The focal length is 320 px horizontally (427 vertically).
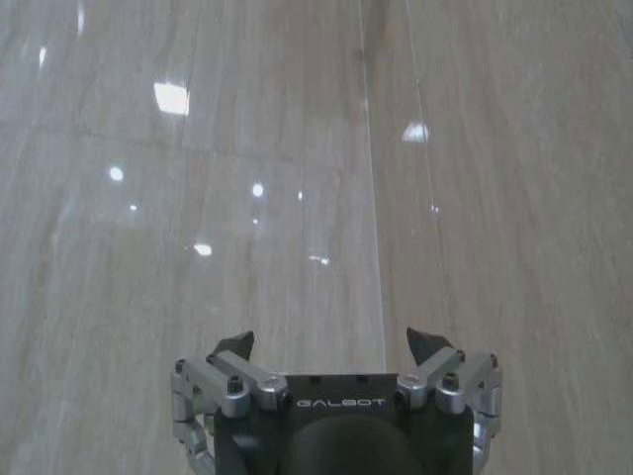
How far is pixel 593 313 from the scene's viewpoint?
0.290 metres

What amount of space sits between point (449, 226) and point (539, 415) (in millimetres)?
240

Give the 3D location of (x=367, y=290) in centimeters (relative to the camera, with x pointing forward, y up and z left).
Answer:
(73.8, -8.3, -11.1)

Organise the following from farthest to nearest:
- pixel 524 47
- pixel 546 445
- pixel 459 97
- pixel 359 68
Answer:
pixel 359 68, pixel 459 97, pixel 524 47, pixel 546 445

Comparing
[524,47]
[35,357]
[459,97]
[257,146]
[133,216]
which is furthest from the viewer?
[257,146]

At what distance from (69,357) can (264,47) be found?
716mm

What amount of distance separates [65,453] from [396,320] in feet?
2.069

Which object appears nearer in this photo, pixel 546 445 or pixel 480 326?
pixel 546 445

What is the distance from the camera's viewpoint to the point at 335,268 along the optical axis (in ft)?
2.437

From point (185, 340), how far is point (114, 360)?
127 mm

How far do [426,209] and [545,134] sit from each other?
9.86 inches

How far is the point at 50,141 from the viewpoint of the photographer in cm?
69.6

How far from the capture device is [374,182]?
84.0cm

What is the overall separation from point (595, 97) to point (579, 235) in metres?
0.097

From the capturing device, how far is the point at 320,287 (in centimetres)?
72.2

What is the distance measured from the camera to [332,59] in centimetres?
93.5

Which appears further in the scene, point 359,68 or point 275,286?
point 359,68

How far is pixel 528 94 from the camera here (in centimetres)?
37.1

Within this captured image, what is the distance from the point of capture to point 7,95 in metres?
0.707

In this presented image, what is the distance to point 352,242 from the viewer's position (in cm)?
77.3

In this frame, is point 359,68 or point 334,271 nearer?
point 334,271

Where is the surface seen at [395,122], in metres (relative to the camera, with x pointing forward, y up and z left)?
(0.733, 0.206, -0.174)

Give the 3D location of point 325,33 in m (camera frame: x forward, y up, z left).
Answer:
(0.960, 0.470, -0.020)
